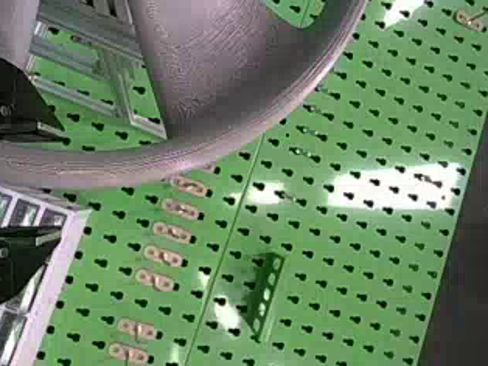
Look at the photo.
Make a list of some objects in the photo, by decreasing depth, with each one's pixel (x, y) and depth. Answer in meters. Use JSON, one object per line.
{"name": "beige metal connector plate", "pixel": [179, 234], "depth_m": 0.675}
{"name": "green metal bracket", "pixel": [261, 318], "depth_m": 0.640}

